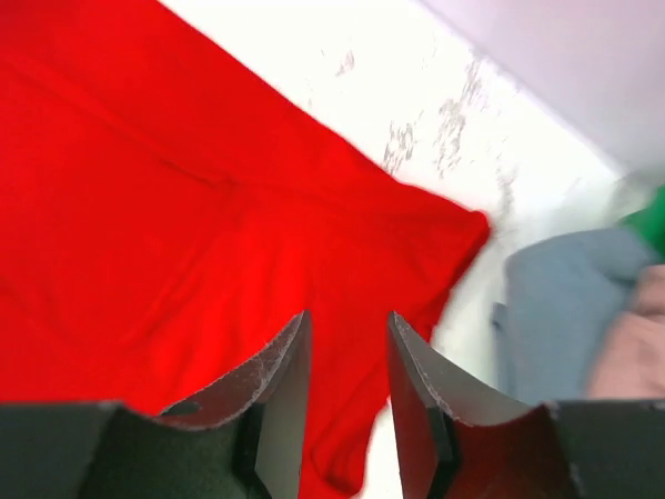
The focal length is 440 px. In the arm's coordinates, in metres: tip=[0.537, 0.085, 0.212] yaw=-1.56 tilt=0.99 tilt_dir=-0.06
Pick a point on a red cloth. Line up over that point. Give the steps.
Red cloth: at (181, 210)
Spot straight below the gripper: (322, 323)
Gap right in the image ≈ -0.110 m
Gap up in the image ≈ 0.088 m
Image right, in the arm's axes = (cos(yaw), sin(yaw)) = (cos(-1.56), sin(-1.56)) = (0.011, -1.000)
Image up, in the arm's axes = (-sin(yaw), cos(yaw)) = (1.000, 0.011)
Move = gap right × image right + gap up × image up = -0.110 × (0.011, -1.000) + 0.088 × (1.000, 0.011) = (0.087, 0.111) m
New position = tip + move = (0.537, 0.085) + (0.087, 0.111) = (0.624, 0.196) m
Length of the move = √(0.087² + 0.111²) = 0.141 m
Lined up to begin with (within 0.02 m)? 0.141 ≥ 0.02, so no
